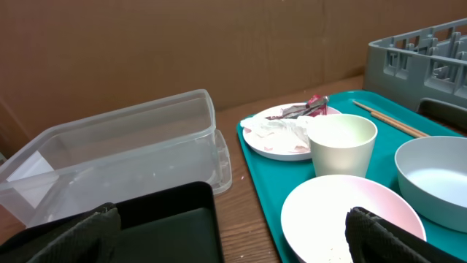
The axial distance from the jaws to the teal tray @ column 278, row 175 is 22.4cm.
The cup sits 24.9cm from the gripper's fingertips.
The teal tray is positioned to the gripper's right.
